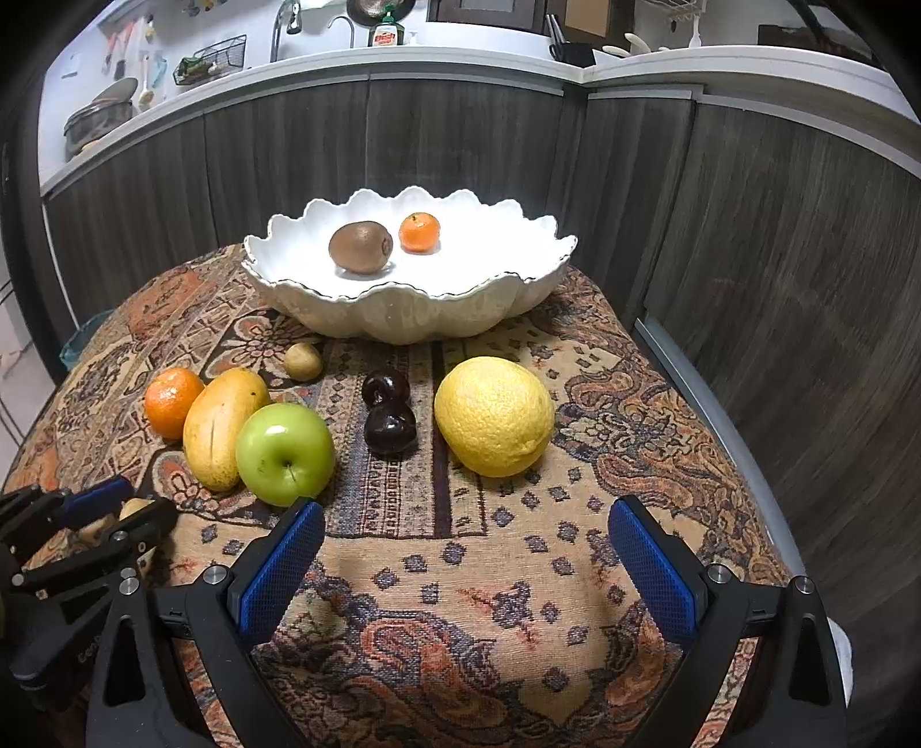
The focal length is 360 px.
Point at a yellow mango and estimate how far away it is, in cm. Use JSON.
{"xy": [238, 393], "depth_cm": 16.2}
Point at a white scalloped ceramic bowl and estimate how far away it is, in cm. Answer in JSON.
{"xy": [490, 281], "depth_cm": 18.7}
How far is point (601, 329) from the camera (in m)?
0.293
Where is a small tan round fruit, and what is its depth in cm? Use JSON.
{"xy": [302, 359], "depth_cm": 20.8}
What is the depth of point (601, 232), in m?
0.542
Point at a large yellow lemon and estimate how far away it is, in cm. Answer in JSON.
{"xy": [494, 411], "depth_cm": 14.7}
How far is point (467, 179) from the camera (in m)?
0.654
